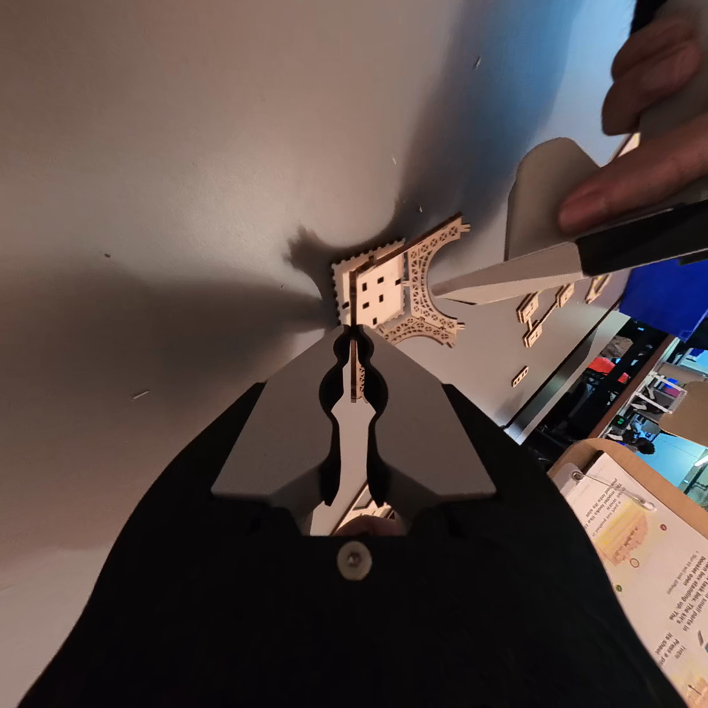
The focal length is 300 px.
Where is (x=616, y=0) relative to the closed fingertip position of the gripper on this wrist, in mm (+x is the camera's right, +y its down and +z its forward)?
(150, -187, 17)

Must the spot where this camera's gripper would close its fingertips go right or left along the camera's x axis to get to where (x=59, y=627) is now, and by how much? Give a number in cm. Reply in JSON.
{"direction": "left", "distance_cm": 14.1}

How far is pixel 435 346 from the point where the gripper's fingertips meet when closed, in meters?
0.10

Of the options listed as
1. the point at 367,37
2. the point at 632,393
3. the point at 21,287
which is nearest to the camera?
the point at 21,287

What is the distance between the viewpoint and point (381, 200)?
5.50 inches

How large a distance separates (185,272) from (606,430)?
1947mm

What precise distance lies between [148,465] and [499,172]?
0.802 feet

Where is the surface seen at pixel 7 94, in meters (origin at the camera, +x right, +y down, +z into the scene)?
(-0.079, -0.059, 0.068)

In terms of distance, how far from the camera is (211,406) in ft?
0.45

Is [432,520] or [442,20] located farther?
[442,20]

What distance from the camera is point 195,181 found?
9.5cm

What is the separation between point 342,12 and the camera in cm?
9.8

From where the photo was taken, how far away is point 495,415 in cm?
40.5

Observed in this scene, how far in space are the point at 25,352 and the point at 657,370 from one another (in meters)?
2.75

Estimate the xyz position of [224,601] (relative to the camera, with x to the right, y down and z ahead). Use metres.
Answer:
(-0.020, 0.038, 0.045)

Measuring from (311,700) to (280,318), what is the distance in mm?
120

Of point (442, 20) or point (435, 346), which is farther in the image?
point (435, 346)

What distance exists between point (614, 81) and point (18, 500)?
0.921 feet

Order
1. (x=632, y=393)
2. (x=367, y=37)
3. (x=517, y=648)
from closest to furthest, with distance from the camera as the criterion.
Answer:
(x=517, y=648) → (x=367, y=37) → (x=632, y=393)

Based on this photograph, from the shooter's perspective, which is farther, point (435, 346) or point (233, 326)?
point (435, 346)

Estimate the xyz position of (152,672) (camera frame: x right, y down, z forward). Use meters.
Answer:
(-0.026, 0.042, 0.039)

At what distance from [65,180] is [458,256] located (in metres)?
0.19

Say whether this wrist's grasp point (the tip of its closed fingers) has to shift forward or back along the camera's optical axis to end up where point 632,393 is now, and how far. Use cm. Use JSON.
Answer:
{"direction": "forward", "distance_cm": 133.2}

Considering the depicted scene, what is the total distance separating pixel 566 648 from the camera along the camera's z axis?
4.1 cm

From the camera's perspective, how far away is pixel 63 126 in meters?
0.07

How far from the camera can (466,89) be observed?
0.456ft

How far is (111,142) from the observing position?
3.17 inches
